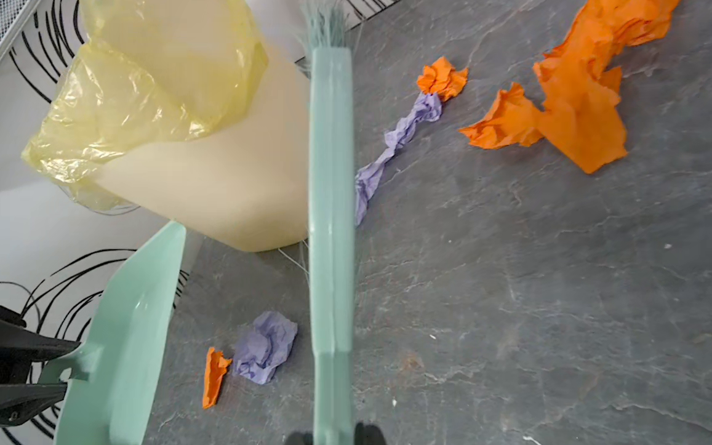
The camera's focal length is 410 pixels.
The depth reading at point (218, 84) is 35.5 cm.
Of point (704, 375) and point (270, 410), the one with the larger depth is point (270, 410).
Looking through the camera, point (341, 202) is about 8.6 cm away.
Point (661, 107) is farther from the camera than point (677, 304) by 4.7 cm.
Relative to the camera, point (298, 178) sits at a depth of 43.2 cm.
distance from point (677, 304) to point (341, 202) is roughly 21.8 cm
